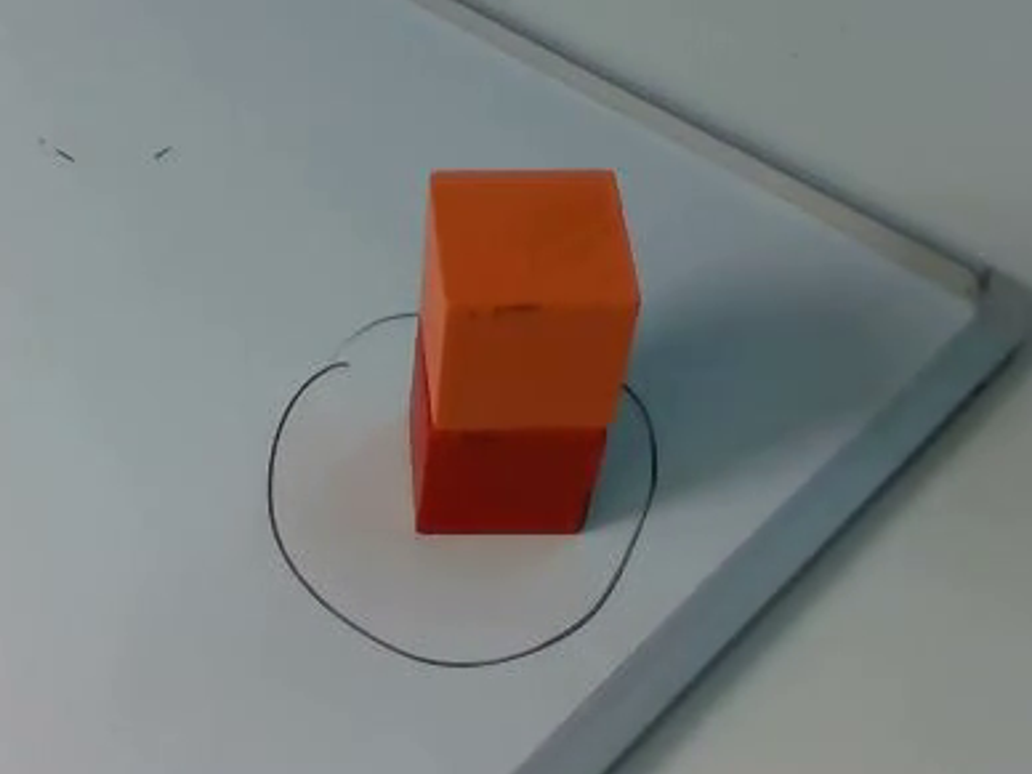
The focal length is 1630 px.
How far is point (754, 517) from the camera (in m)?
0.493
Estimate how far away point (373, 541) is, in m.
0.488
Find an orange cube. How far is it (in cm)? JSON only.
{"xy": [530, 288], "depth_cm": 41.3}
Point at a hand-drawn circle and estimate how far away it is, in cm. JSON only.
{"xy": [554, 637], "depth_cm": 46.6}
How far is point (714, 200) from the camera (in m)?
0.585
